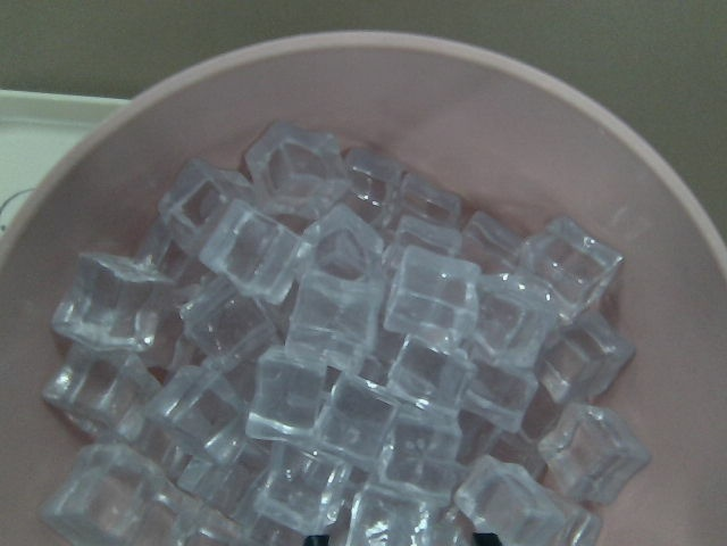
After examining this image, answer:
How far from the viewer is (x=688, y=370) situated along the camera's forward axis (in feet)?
0.488

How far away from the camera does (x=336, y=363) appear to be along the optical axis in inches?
6.28

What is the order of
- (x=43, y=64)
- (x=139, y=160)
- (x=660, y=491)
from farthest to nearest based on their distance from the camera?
(x=43, y=64) → (x=660, y=491) → (x=139, y=160)

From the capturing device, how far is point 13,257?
124 millimetres

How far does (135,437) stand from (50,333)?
0.039 metres

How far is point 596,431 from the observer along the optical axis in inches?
6.76

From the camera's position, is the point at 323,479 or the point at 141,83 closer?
the point at 323,479

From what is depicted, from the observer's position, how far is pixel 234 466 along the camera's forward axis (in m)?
0.165

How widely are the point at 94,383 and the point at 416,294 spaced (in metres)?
0.097

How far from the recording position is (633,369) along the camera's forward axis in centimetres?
17.1

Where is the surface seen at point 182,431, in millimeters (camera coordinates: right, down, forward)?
(-56, 48, 162)

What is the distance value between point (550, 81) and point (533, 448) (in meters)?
0.117

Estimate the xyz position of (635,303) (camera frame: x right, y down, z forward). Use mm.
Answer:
(84, 8, 163)

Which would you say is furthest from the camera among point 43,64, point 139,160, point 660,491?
point 43,64

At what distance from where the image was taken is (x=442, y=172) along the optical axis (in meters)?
0.181

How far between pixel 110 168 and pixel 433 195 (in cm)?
10.2

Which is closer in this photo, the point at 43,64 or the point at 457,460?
the point at 457,460

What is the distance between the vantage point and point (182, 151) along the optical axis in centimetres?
14.6

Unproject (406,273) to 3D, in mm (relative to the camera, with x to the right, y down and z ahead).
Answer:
(13, -1, 159)

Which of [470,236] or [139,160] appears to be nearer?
[139,160]

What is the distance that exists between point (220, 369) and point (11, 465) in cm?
5.8

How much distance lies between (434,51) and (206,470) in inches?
5.39

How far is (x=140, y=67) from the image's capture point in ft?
0.720
